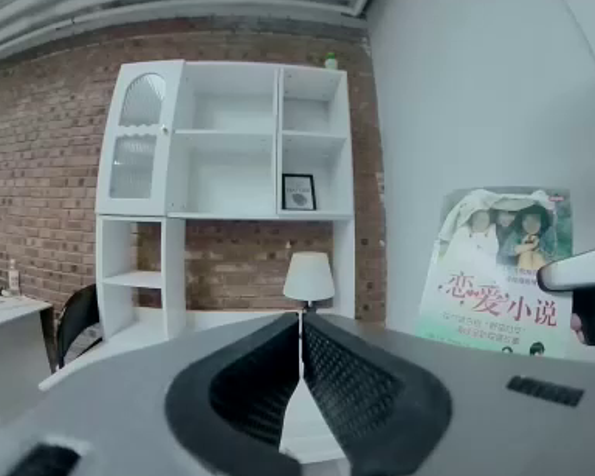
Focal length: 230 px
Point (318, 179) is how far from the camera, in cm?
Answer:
107.9 centimetres
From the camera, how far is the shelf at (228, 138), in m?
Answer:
0.839 metres
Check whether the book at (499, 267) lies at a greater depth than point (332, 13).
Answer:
nope
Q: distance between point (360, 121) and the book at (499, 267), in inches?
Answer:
48.3 inches
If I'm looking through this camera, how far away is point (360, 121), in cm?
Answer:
119.1 centimetres
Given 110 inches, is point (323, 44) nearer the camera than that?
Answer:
yep
